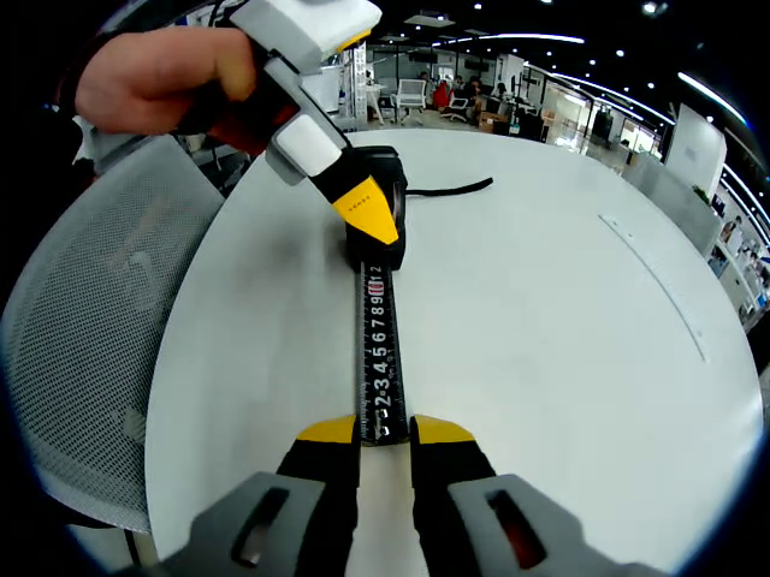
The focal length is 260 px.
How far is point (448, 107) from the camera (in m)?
3.82
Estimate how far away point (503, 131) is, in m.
3.42
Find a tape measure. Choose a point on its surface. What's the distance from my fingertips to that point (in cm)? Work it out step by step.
Where the fingertips would meet: at (397, 413), depth: about 12.5 cm
Tape measure: at (383, 420), depth: about 11.2 cm
Forward = object depth - fingertip depth = 11.2 - 12.5 = -1.3 cm
Right of the fingertips: about -0.7 cm
Down from the fingertips: about -0.3 cm
Distance = sqrt(forward^2 + right^2 + down^2) = sqrt((-1.3)^2 + (-0.7)^2 + (-0.3)^2) = 1.5 cm
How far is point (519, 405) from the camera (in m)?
0.13
